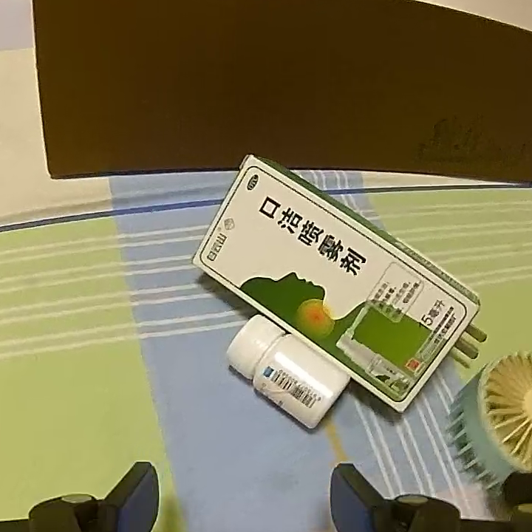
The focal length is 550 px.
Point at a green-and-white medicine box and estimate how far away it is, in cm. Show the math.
Location: (337, 278)
Endpoints: (223, 200), (443, 357)
Size in pixels = sqrt((443 - 223)^2 + (357 - 200)^2) = 270 px
Real size ≈ 11.3 cm
Distance from the camera = focal length * real size / size in pixels = 550 * 11.3 / 270 = 23.0 cm
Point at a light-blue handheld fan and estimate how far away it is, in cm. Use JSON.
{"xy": [529, 414], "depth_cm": 21.3}
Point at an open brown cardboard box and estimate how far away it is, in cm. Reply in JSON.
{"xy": [296, 86], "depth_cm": 25.4}
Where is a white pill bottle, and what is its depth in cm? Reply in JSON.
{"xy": [289, 374], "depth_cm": 21.6}
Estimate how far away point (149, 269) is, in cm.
26.0
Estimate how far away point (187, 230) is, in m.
0.275
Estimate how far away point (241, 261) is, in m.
0.236
